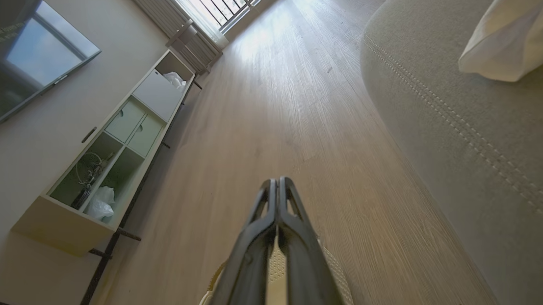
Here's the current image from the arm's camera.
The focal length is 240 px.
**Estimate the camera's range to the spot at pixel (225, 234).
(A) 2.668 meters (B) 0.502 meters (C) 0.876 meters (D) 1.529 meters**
(C)

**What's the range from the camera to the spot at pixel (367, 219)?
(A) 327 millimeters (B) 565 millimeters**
(B)

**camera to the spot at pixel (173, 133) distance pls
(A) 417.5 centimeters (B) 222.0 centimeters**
(B)

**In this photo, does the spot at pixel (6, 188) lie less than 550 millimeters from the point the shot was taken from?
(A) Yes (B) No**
(B)

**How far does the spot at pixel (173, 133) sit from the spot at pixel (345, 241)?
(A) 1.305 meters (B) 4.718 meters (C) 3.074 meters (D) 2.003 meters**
(D)

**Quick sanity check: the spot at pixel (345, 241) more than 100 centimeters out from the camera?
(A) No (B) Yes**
(A)

